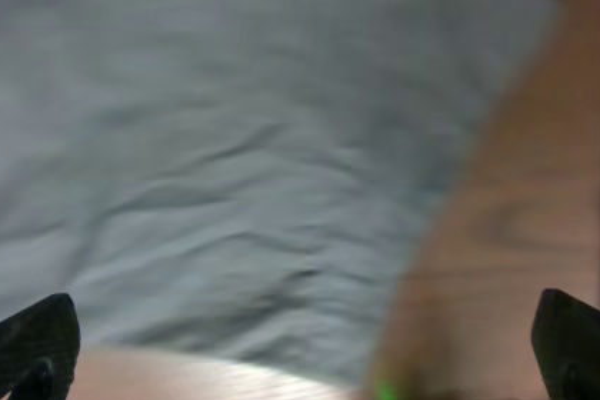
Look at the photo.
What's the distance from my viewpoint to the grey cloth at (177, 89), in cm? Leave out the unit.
25.6
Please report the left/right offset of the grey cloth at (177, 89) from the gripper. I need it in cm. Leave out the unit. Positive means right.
-6.9
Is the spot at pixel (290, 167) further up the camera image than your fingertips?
yes
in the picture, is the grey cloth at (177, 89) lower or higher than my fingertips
higher
